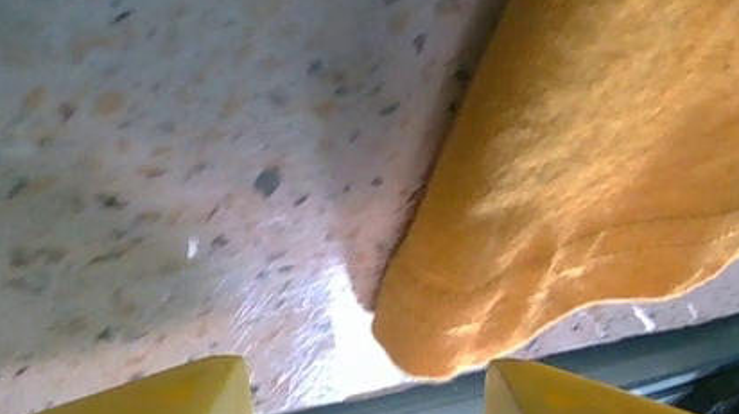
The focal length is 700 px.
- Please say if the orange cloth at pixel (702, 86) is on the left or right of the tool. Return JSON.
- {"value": "right"}
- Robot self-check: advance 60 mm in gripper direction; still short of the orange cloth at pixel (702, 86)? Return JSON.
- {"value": false}
